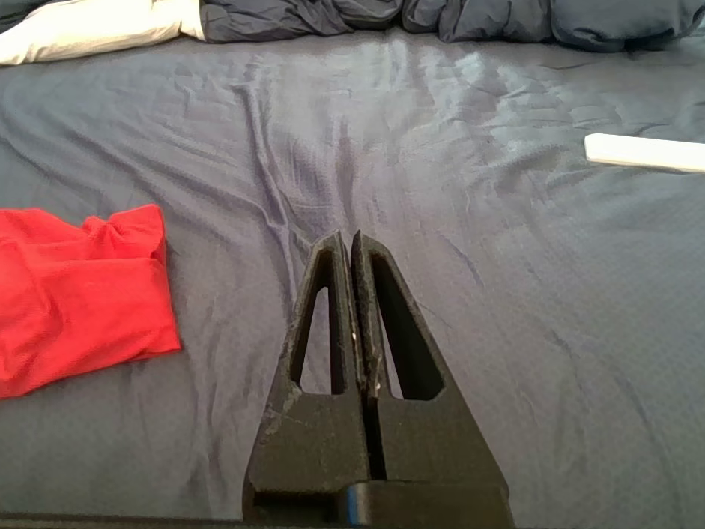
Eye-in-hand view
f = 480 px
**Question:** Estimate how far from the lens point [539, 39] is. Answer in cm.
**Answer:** 98.9

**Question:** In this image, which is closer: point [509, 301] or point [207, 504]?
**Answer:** point [207, 504]

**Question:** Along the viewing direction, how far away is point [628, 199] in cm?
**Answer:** 53.1

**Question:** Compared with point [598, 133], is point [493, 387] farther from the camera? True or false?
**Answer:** false

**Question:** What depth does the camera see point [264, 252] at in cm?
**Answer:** 44.5

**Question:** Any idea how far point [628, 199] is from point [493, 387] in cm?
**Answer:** 30.1

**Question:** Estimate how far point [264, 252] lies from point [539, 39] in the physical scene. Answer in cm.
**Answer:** 82.7

